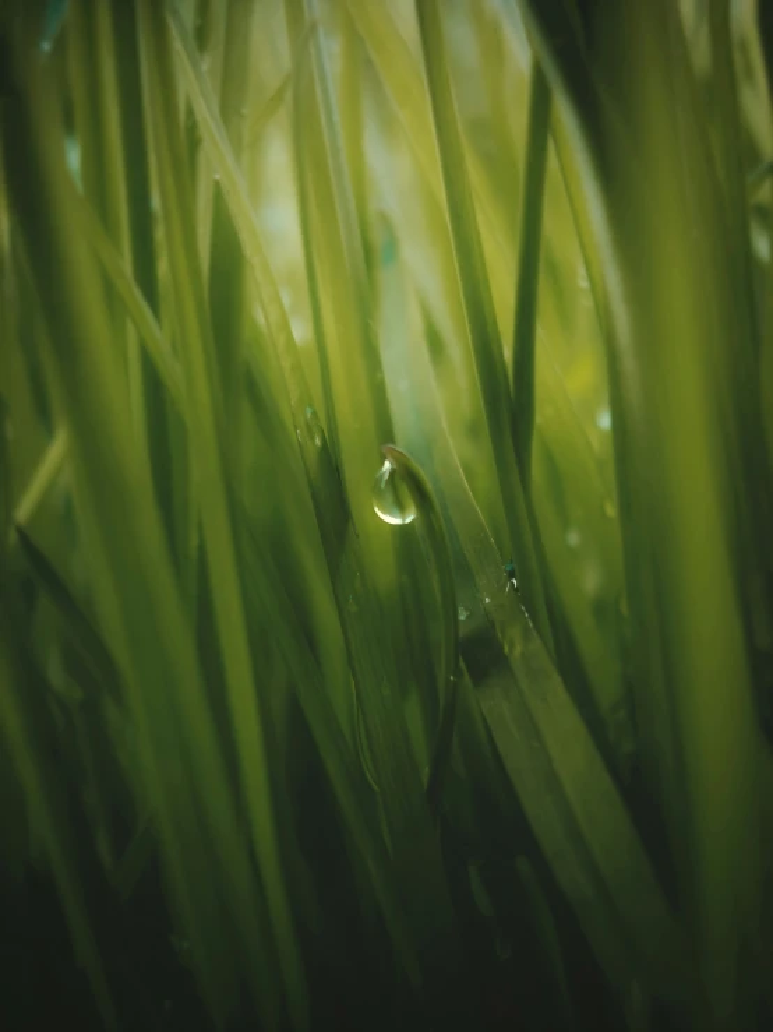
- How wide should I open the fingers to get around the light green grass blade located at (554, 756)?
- about 0.5 centimetres
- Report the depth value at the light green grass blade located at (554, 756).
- about 3.9 centimetres
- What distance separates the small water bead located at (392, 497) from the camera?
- about 4.3 centimetres
